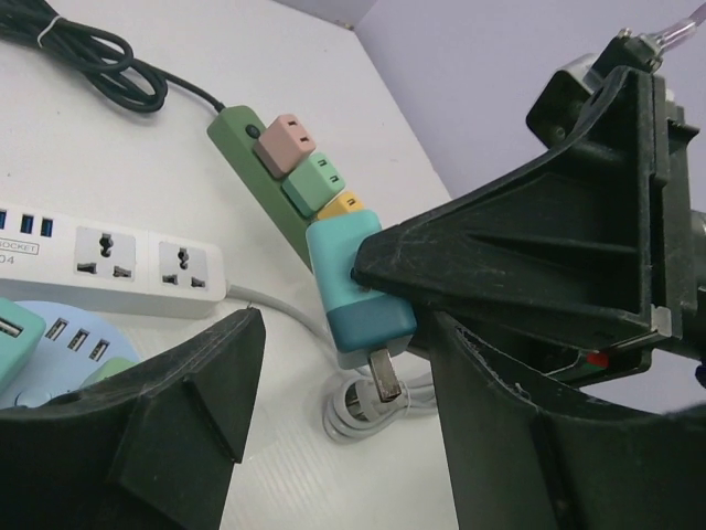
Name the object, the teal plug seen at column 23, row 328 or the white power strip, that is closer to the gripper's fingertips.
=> The teal plug.
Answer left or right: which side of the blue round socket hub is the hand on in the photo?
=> Right.
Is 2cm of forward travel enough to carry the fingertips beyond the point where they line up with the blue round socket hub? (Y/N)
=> N.
